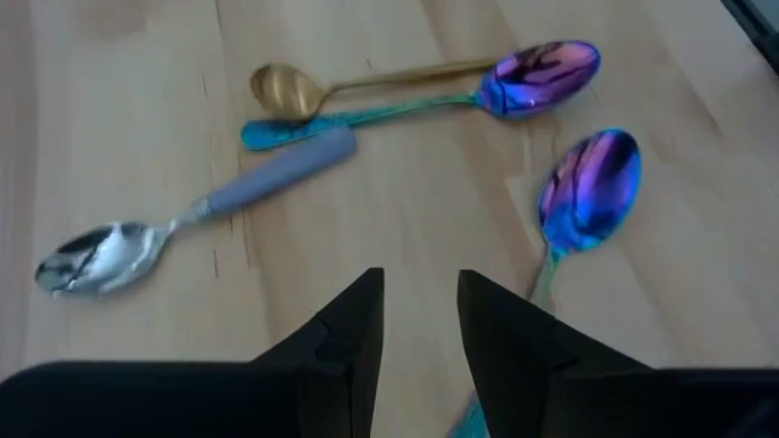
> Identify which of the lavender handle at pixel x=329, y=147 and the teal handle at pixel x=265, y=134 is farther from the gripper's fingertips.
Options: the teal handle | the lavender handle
the teal handle
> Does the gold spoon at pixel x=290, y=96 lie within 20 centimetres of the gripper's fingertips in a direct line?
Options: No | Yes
Yes
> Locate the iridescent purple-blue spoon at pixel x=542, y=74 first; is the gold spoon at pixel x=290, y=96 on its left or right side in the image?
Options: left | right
left
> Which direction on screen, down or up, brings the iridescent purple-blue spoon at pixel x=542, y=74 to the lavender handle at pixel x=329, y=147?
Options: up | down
down
